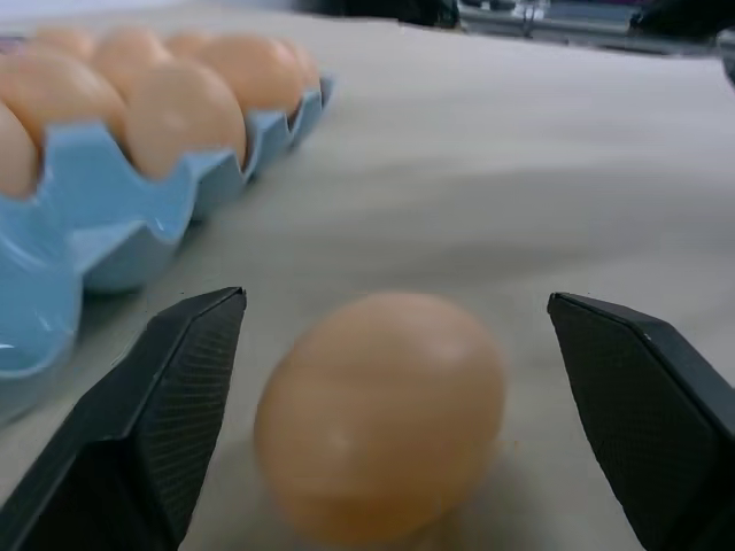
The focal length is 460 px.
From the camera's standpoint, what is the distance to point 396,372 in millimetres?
87

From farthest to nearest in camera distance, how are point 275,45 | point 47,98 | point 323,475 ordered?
point 275,45
point 47,98
point 323,475

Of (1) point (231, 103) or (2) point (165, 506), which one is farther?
(1) point (231, 103)

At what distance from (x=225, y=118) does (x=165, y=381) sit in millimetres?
147

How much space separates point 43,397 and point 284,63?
18.1cm

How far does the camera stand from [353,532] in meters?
0.08

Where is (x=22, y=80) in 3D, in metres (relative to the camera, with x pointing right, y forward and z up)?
(-0.128, 0.166, 0.073)

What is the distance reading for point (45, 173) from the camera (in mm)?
159

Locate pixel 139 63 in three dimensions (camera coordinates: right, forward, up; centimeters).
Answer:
(-10.4, 20.6, 9.8)

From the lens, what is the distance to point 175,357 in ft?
0.22

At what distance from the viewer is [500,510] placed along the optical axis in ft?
0.29

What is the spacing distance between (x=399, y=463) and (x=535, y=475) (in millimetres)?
35

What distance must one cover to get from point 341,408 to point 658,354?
0.05 meters

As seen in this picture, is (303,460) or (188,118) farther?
(188,118)

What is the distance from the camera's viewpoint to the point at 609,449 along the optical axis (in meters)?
0.08

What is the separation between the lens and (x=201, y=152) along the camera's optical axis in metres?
0.17

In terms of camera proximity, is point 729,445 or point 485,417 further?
point 485,417

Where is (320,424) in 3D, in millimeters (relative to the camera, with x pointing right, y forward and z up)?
(-8, 79, -26)

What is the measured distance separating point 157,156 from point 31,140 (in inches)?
1.75

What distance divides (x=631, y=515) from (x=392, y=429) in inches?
1.57

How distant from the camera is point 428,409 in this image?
0.08 meters

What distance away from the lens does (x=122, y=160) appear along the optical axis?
6.68 inches

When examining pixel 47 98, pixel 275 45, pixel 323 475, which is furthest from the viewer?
pixel 275 45
